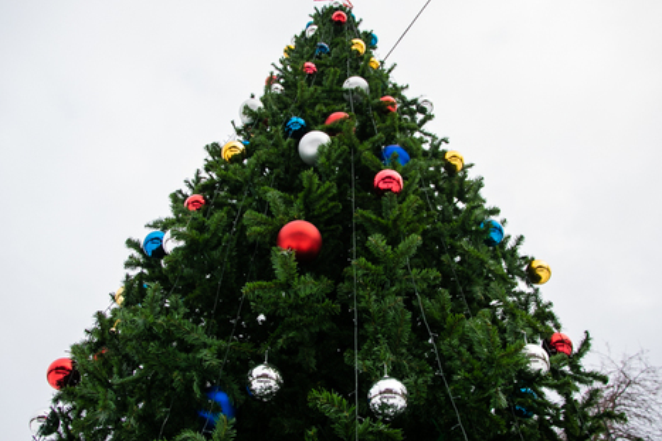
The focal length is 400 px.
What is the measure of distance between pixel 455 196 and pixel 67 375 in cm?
362

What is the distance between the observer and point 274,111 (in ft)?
13.9

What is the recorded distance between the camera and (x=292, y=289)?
2.13m

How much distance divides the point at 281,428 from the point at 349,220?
1.65 meters

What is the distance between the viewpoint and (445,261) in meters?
3.09

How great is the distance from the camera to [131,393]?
2.22m

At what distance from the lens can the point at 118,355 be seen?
2.33m

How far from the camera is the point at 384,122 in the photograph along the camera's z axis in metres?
4.37

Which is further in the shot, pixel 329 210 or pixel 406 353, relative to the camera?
pixel 329 210

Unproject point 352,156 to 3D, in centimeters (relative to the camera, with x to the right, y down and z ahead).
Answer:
(17, -53, 338)

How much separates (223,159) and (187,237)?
1.56m

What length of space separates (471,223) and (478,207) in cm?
16

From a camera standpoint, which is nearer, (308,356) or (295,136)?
(308,356)

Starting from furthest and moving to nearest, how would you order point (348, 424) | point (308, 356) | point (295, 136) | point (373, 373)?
1. point (295, 136)
2. point (308, 356)
3. point (373, 373)
4. point (348, 424)

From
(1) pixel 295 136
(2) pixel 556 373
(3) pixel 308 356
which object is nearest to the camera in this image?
(3) pixel 308 356

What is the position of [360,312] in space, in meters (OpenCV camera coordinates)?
(0.17, 0.53, 2.32)

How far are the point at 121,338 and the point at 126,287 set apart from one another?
872mm

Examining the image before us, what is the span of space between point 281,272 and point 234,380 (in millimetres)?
807

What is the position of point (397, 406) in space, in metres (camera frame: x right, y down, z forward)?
(0.30, 0.83, 1.77)

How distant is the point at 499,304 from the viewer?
3049 mm

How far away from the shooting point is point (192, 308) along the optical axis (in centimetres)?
290

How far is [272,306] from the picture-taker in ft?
7.17
